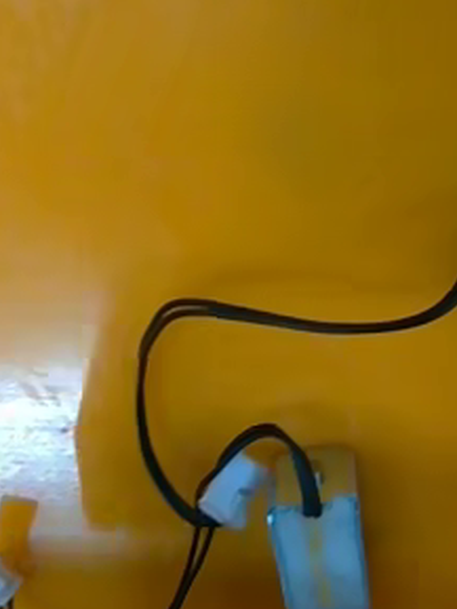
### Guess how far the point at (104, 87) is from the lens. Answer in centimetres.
8.3

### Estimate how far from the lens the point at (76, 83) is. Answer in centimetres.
8.3

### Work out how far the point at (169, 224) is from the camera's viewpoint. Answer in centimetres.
9.0

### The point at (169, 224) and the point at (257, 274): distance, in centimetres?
1.1

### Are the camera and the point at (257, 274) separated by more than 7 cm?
yes

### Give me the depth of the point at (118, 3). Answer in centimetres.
7.9

